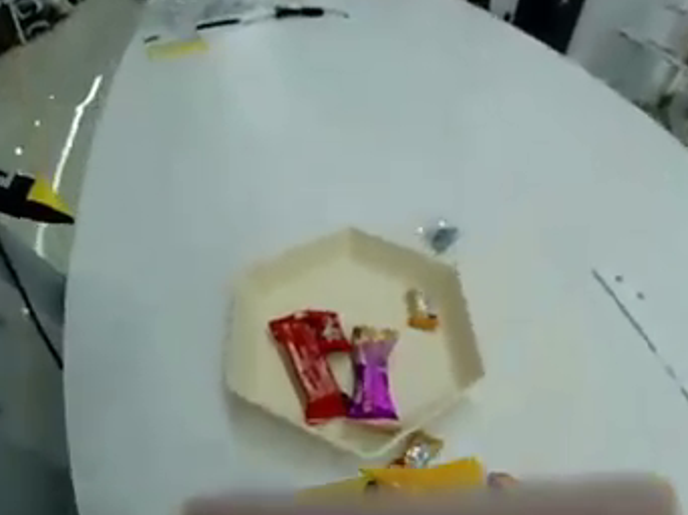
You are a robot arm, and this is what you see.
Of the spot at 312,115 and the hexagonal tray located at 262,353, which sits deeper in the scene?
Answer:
the spot at 312,115
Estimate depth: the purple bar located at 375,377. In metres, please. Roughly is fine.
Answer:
roughly 0.31m
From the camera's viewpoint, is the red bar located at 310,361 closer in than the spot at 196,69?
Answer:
yep
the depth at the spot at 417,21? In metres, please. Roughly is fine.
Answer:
roughly 1.08m
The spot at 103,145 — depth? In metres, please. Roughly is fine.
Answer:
roughly 0.56m
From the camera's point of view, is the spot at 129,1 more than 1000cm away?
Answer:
nope
